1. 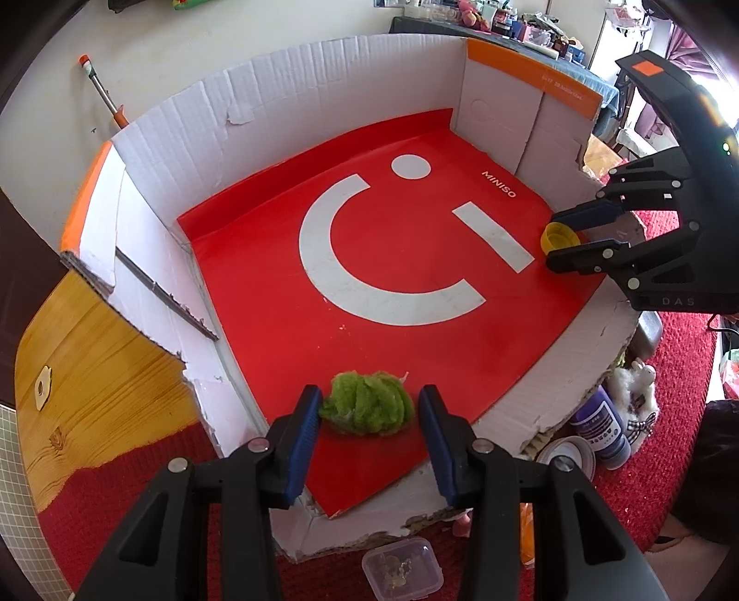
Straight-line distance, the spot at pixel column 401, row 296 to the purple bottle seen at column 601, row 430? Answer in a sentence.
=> Taking depth into account, the spot at pixel column 401, row 296 and the purple bottle seen at column 601, row 430 are 13.5 cm apart.
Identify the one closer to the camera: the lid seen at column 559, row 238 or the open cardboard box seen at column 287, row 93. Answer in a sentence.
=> Looking at the lid seen at column 559, row 238 and the open cardboard box seen at column 287, row 93, what sits nearer the lens is the open cardboard box.
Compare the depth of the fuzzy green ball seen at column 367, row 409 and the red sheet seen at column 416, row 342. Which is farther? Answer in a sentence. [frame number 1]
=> Between the fuzzy green ball seen at column 367, row 409 and the red sheet seen at column 416, row 342, the object deeper in the scene is the red sheet.
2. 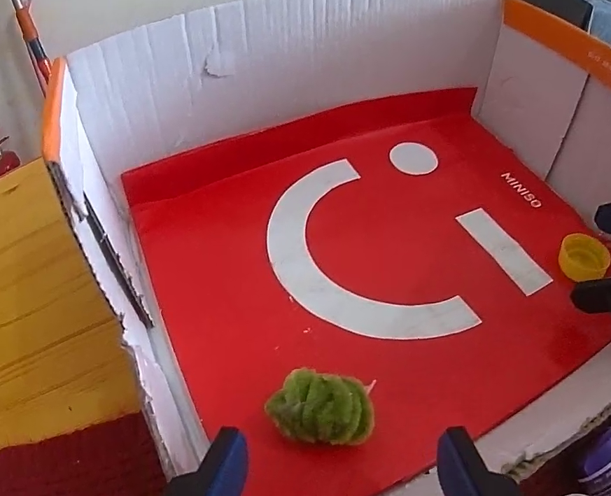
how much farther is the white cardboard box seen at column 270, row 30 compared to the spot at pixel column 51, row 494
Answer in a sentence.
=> The camera's distance to the white cardboard box seen at column 270, row 30 is greater than its distance to the spot at pixel column 51, row 494 by 7.4 cm.
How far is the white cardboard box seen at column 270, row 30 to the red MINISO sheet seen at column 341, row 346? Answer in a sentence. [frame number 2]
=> Between the white cardboard box seen at column 270, row 30 and the red MINISO sheet seen at column 341, row 346, the distance is 16.7 cm.
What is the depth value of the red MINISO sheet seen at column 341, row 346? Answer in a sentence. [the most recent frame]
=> The distance between the lens and the red MINISO sheet seen at column 341, row 346 is 18.1 cm.
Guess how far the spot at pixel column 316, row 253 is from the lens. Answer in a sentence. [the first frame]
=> The depth of the spot at pixel column 316, row 253 is 16.6 cm.
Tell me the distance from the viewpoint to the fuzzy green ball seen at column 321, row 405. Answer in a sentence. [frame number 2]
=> As far as I can tell, the fuzzy green ball seen at column 321, row 405 is 13.5 cm from the camera.
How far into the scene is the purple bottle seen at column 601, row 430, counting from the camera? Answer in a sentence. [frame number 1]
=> The picture puts the purple bottle seen at column 601, row 430 at a depth of 10.2 cm.
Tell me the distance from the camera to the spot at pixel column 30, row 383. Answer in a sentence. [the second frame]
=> The spot at pixel column 30, row 383 lies at roughly 17.6 cm from the camera.
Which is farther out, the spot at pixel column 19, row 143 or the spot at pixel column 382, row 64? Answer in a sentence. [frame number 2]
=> Of the spot at pixel column 19, row 143 and the spot at pixel column 382, row 64, the more remote from the camera is the spot at pixel column 19, row 143.
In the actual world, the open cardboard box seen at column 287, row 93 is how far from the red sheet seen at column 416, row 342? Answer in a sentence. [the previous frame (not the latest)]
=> The actual distance between the open cardboard box seen at column 287, row 93 and the red sheet seen at column 416, row 342 is close to 17.3 cm.
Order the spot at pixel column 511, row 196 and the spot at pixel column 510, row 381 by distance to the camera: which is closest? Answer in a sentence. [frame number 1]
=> In the comparison between the spot at pixel column 511, row 196 and the spot at pixel column 510, row 381, the closer to the camera is the spot at pixel column 510, row 381.
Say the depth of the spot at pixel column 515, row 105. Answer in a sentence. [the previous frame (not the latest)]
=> As far as I can tell, the spot at pixel column 515, row 105 is 15.5 cm from the camera.
